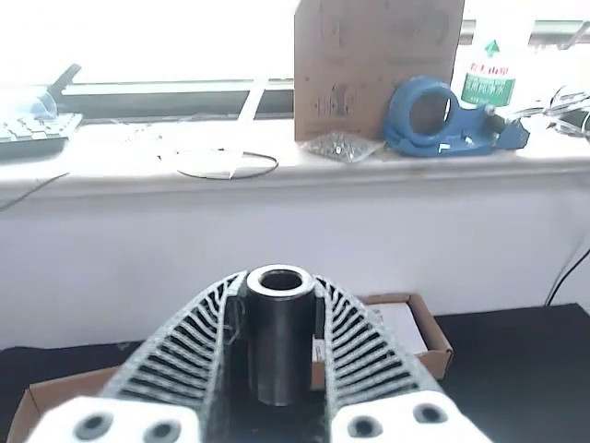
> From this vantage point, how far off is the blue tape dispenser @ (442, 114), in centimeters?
Close to 48 cm.
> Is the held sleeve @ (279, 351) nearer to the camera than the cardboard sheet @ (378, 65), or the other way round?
The held sleeve.
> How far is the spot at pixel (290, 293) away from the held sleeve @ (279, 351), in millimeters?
They're about 19 mm apart.
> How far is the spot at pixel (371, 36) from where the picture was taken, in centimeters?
I'd say 45 cm.
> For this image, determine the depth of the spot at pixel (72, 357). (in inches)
That's 23 in.
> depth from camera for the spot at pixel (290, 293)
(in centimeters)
Depth: 12 cm.
